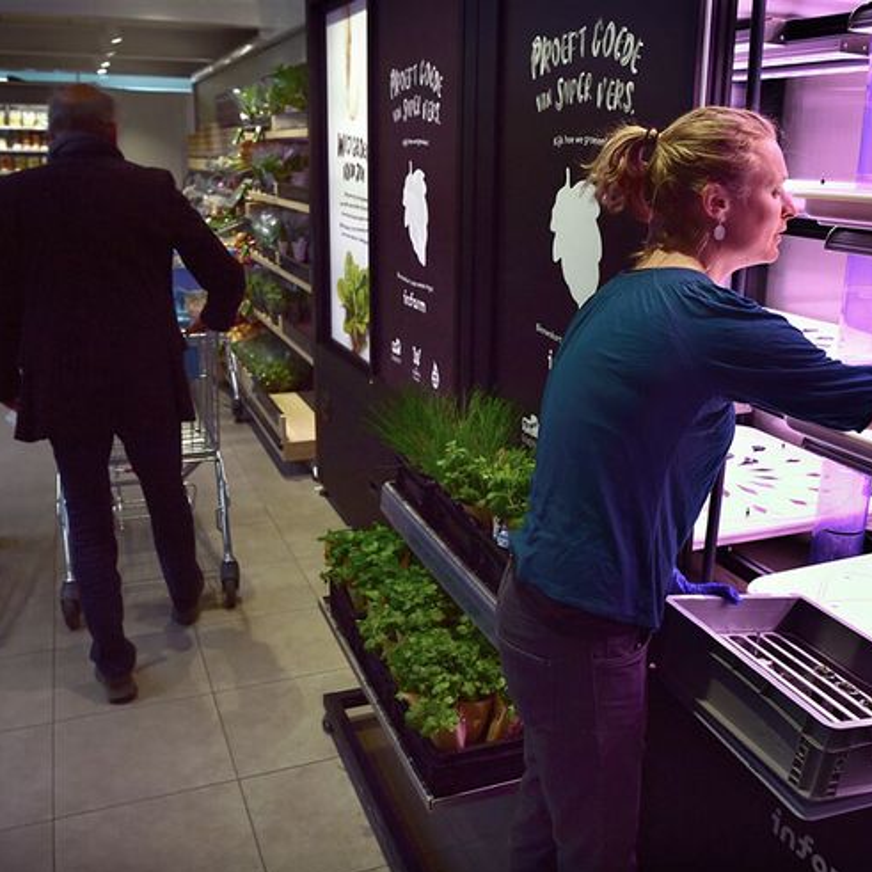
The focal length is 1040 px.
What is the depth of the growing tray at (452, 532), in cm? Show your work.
Edges: (399, 461), (503, 572)
Actual size ~ 37.7 cm
Size in pixels = sqrt((503 - 399)**2 + (572 - 461)**2) = 152 px
Distance = focal length * actual size / size in pixels = 1040 * 37.7 / 152 = 257.9 cm
